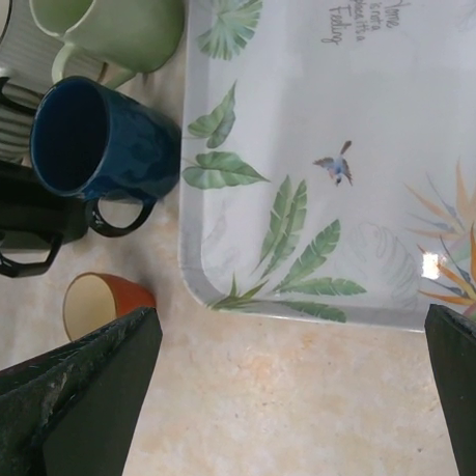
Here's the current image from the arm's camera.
Q1. Say someone nudges the navy mug @ x=85, y=130 straight away from the middle of the picture. Would it slide left or right?
A1. left

Q2. Suppose the robot wants the orange mug @ x=104, y=296 dead centre in its view. Should it rotate the camera right or left?
A2. left

Q3. Suppose someone nudged the orange mug @ x=104, y=296 closer to the gripper. In the camera's view, would it shift left or right?
A3. right

